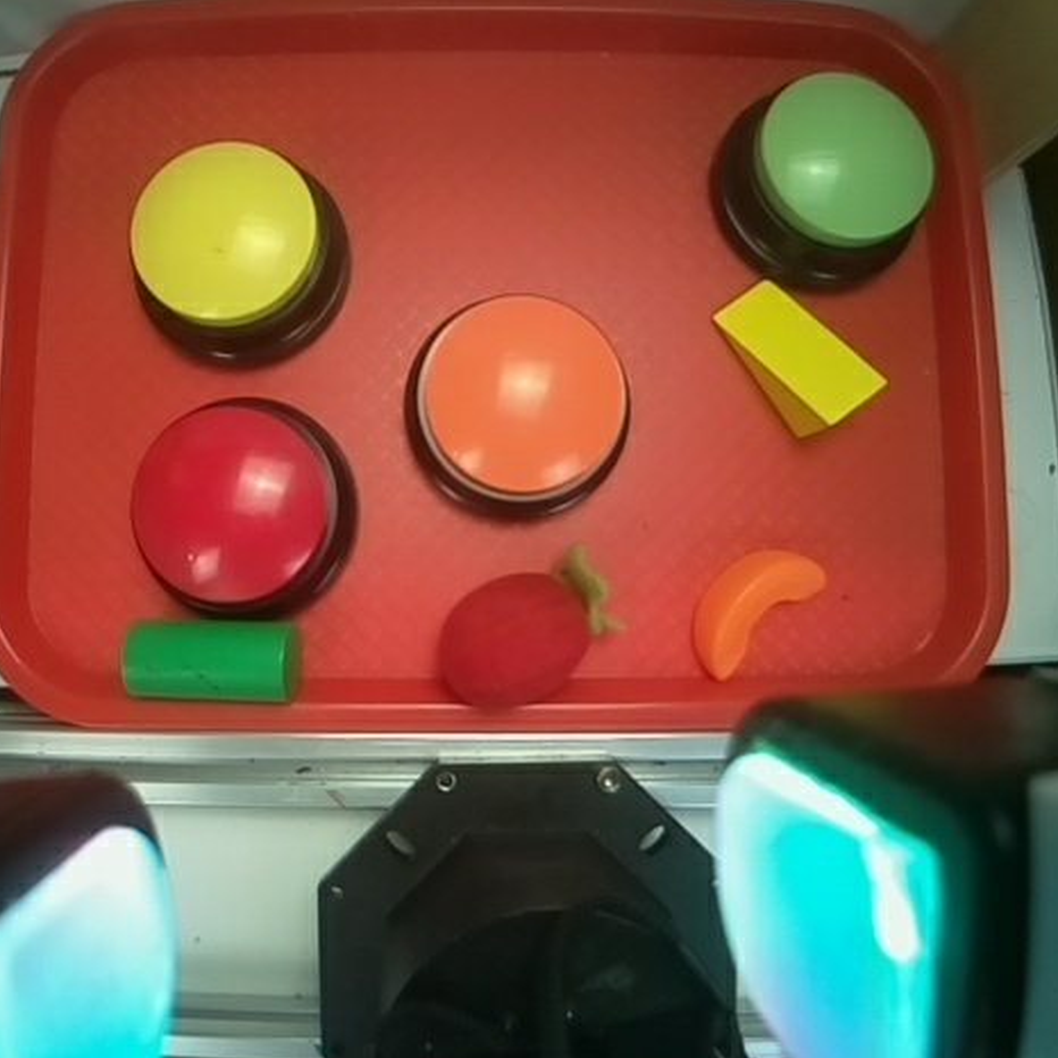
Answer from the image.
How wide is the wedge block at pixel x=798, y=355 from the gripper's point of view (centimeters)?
Somewhere near 3.5 cm.
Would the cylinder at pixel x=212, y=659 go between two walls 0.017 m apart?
no
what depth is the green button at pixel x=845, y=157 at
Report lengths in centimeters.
Roughly 27.0 cm from the viewpoint.
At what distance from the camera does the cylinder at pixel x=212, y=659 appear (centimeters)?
Estimated at 26.4 cm.
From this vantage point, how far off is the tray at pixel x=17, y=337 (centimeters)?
Close to 28.7 cm.
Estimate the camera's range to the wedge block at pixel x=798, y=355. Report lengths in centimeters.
Maybe 28.4 cm.
